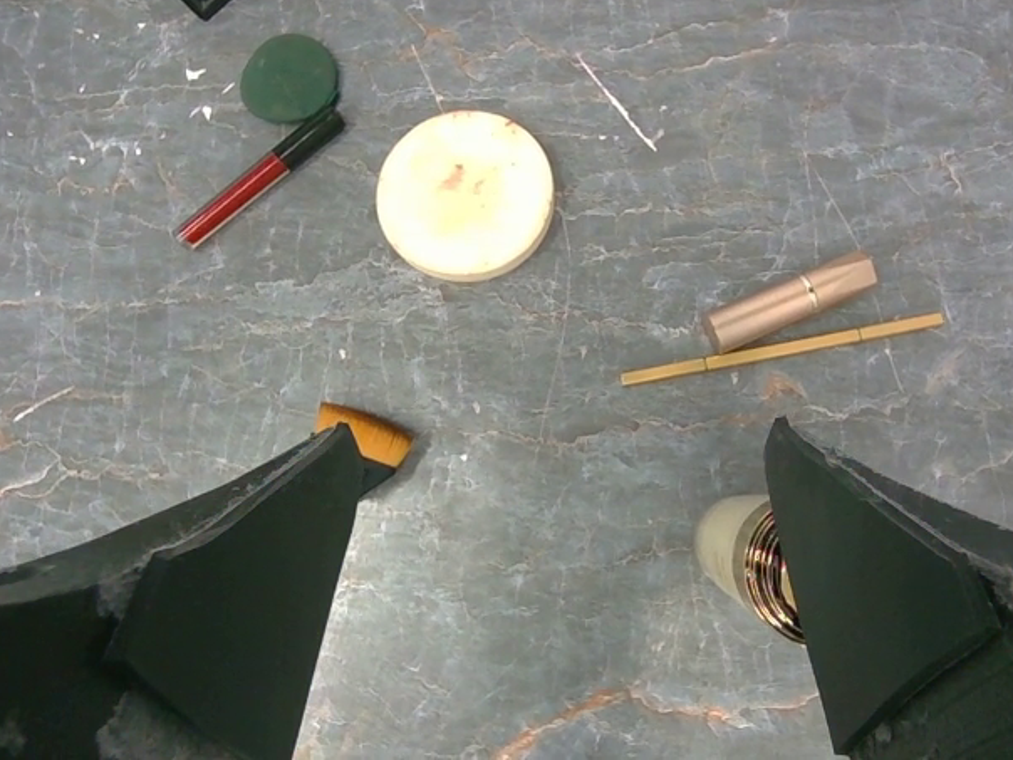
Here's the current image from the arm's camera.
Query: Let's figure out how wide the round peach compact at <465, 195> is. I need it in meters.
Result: 0.089 m wide.
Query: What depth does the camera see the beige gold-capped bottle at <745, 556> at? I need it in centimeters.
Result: Estimated at 20.3 cm.
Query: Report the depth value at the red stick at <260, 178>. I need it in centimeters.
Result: About 36.9 cm.
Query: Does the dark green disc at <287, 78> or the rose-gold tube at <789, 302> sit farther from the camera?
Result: The dark green disc is further away.
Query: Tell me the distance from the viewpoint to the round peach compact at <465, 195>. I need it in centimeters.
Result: I'd say 35.6 cm.
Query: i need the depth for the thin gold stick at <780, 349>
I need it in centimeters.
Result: About 34.0 cm from the camera.
